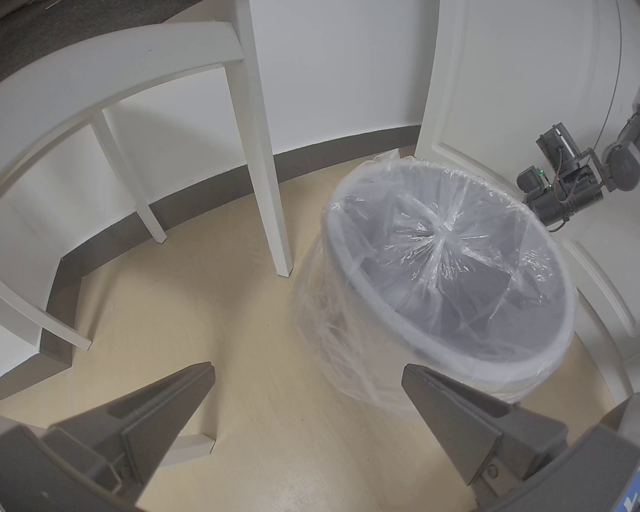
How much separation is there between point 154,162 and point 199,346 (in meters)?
0.434

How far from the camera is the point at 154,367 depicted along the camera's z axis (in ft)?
0.926

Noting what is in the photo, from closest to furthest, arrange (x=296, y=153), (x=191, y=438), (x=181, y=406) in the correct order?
1. (x=181, y=406)
2. (x=191, y=438)
3. (x=296, y=153)

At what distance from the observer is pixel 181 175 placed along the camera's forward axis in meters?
0.450

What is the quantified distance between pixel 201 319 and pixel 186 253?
191 mm

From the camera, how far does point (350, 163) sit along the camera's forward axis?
693mm

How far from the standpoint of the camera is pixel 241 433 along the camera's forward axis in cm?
23.4

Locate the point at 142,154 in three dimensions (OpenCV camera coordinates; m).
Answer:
(-0.405, -0.241, 0.359)

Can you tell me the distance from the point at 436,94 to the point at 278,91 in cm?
39.4

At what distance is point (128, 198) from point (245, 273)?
373 mm

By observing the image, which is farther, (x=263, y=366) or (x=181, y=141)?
(x=181, y=141)

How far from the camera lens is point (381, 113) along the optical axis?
2.153ft

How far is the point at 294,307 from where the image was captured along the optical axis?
363 millimetres

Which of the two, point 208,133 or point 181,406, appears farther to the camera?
point 208,133

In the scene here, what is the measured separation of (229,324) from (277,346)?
9.9 cm

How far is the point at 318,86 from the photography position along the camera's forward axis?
0.486 m

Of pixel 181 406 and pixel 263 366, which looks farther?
pixel 263 366

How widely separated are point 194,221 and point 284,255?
13.43 inches

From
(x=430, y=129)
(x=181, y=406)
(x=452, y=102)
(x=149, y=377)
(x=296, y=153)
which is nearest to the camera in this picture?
(x=181, y=406)

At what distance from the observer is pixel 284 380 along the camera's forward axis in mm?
288

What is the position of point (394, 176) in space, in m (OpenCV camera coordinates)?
(0.081, -0.085, 0.212)

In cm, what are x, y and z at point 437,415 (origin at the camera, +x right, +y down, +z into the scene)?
(4.6, 6.0, 6.2)

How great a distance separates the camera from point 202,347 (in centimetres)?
31.6
